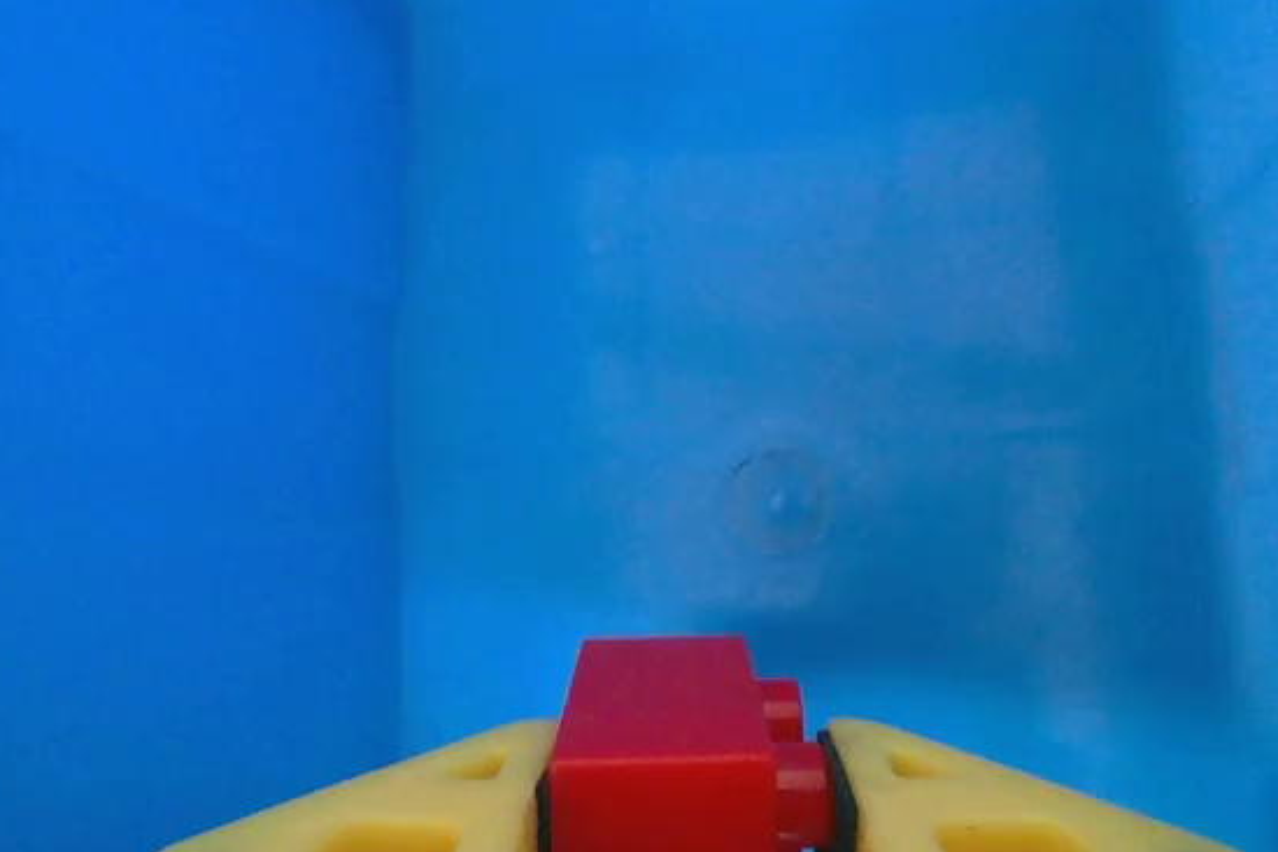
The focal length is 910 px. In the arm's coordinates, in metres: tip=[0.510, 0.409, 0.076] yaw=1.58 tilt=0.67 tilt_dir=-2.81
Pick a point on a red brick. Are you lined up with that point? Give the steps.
Red brick: pixel (664, 801)
Where the gripper would land if it went straight down: (700, 760)
Gap right in the picture: about 0.002 m
Gap up in the picture: about 0.000 m
Picture right, in the arm's axes = (cos(yaw), sin(yaw)) = (cos(1.58), sin(1.58)) = (-0.009, 1.000)
Picture up, in the arm's axes = (-sin(yaw), cos(yaw)) = (-1.000, -0.009)
Move = gap right * picture right + gap up * picture up = 0.002 * (-0.009, 1.000) + 0.000 * (-1.000, -0.009) = (0.000, 0.002) m
Goal = tip + move = (0.510, 0.409) + (0.000, 0.002) = (0.510, 0.411) m
Length of the move = sqrt(0.000^2 + 0.002^2) = 0.002 m
Lined up (within 0.02 m)? 0.002 < 0.02, so yes
